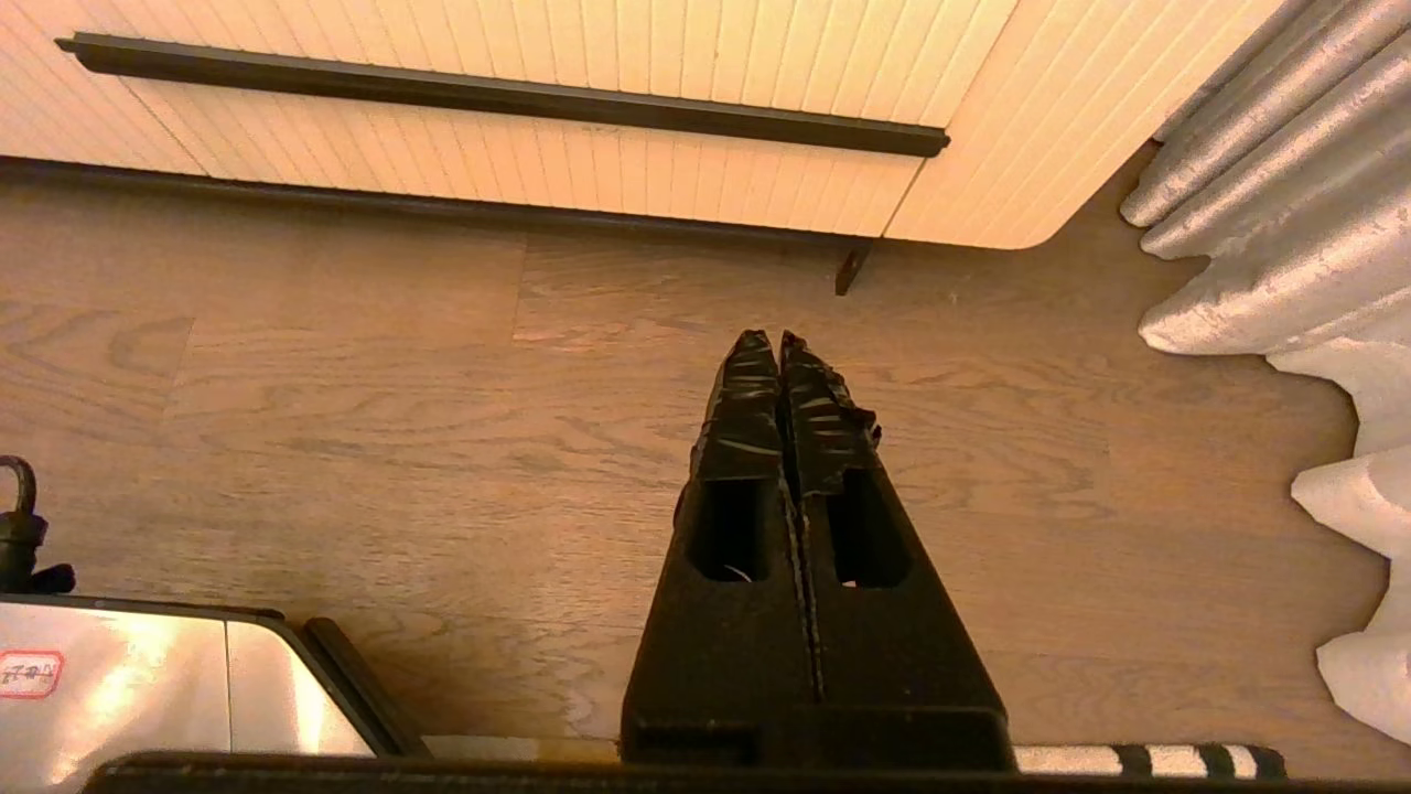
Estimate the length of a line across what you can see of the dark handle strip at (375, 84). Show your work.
Actual size ≈ 60.4 cm
Opposite edges: (64, 50), (943, 147)
Apparent size = √((943 − 64)² + (147 − 50)²) = 884 px
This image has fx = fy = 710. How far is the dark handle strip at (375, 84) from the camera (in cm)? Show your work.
Depth = focal length × actual size / apparent size = 710 × 60.4 / 884 = 48.5 cm
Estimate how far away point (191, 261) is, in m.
0.736
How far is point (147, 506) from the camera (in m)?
0.651
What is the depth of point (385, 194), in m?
0.670
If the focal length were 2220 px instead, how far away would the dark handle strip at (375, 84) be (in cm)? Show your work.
Depth = focal length × actual size / apparent size = 2220 × 60.4 / 884 = 151.7 cm
